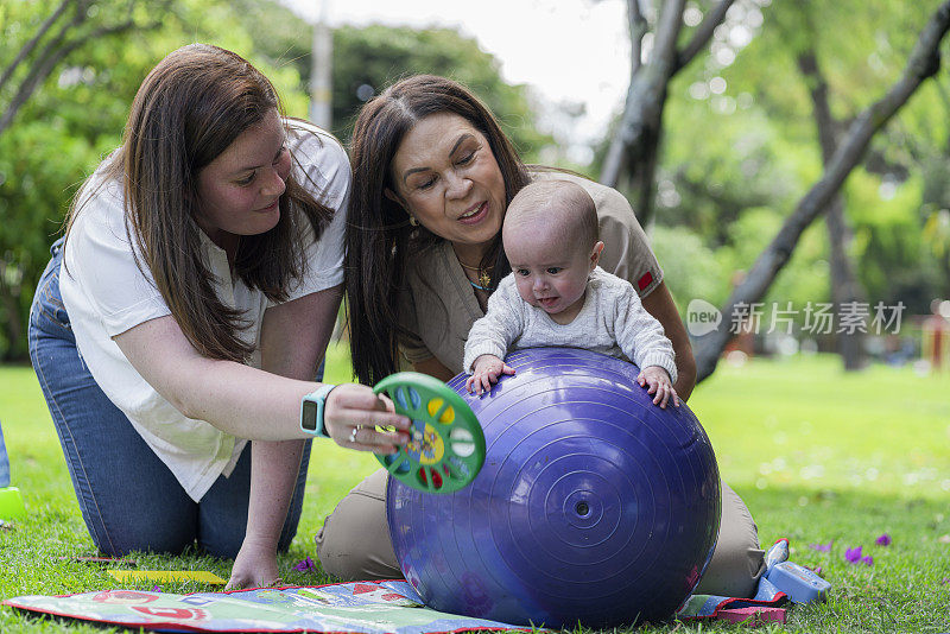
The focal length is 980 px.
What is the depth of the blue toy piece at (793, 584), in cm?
345.7
